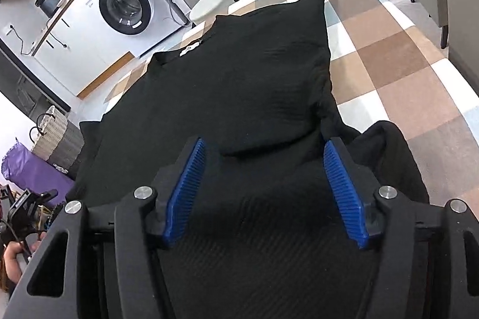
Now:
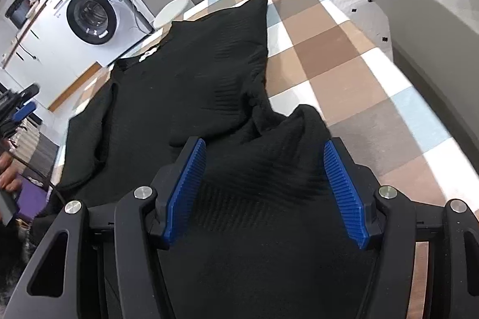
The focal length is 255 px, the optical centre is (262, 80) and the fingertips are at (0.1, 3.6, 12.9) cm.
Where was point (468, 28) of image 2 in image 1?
out of view
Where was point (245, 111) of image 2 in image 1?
[310, 122]
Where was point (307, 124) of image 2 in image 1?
[389, 144]
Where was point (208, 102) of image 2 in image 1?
[264, 108]
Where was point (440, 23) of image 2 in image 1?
out of view
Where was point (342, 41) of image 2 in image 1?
[409, 48]
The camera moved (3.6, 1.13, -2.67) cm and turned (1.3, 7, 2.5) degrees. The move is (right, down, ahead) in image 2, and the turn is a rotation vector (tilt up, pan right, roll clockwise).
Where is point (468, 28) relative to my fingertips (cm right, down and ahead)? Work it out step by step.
Same point in image 1: out of view, so can't triangulate
Depth ≈ 16.7 cm
Right of the camera ≈ 18.2 cm
Down from the camera ≈ -4.5 cm
From the fingertips = (right, down, depth) - fingertips = (18.2, -4.5, 16.7) - (0.1, 3.6, 12.9) = (18.1, -8.1, 3.8) cm
Would closing now pinch that exact spot? no
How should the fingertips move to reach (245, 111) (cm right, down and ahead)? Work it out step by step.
Same point in image 1: (310, 122)
Lens distortion: small
Corrected for the turn = (310, 122) rotated by (-1.3, -7, -2.5) degrees = (280, 126)
Shift in x = 280 - 245 = 35 px
Pixels from centre = 280 - 262 = 18 px
Depth = (focal length * move right - pixels from centre * move ahead) / shift = (255 * 3.6 - 18 * (-2.67)) / 35 = (918 - (-48.06)) / 35 = 966.06 / 35 = 27.6 cm
Right of the camera = (x - centre x) * depth / focal length = (245 - 262) * 27.6 / 255 = -1.8 cm
Down from the camera = (y - centre y) * depth / focal length = (111 - 80) * 27.6 / 255 = 3.4 cm
From the fingertips = (right, down, depth) - fingertips = (-1.8, 3.4, 27.6) - (0.1, 3.6, 12.9) = (-1.9, -0.2, 14.7) cm
Would closing now pinch that exact spot? no
